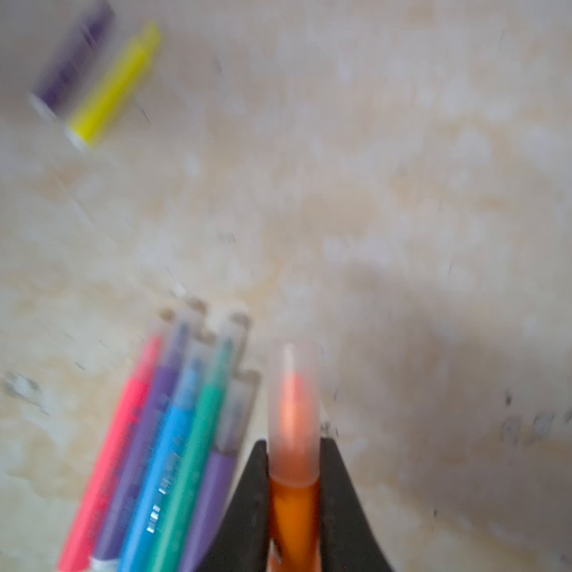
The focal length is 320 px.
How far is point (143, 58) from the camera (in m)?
0.291
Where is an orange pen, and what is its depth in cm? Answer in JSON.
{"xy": [284, 455], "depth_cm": 8.2}
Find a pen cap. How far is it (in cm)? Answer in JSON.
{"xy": [242, 388], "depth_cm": 19.3}
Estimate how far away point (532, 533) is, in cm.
15.5
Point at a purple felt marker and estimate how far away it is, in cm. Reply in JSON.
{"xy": [77, 52], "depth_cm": 29.1}
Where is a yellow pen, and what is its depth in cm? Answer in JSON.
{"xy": [99, 108], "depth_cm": 27.1}
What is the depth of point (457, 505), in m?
0.162
